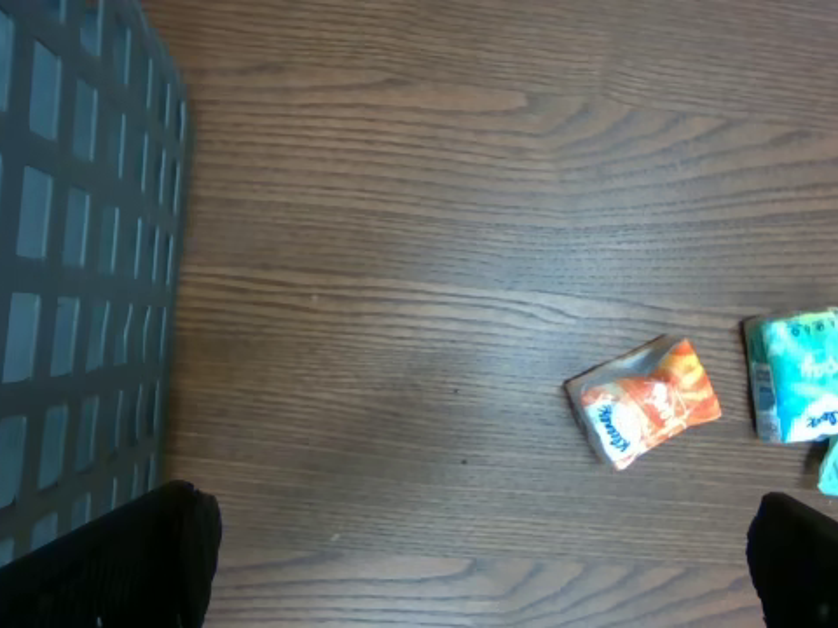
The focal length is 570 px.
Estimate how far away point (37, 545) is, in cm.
18.1
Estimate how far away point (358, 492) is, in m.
0.332
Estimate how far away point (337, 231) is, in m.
0.335
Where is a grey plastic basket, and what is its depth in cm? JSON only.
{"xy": [54, 140], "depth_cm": 17.4}
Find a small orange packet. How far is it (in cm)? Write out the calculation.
Position in the image: (641, 398)
Endpoints: (584, 430), (704, 370)
Apparent span = √((704 − 584)² + (430 − 370)²) = 134 px
True span ≈ 7.6 cm
Depth = focal length × true span / apparent span = 570 × 7.6 / 134 = 32.3 cm
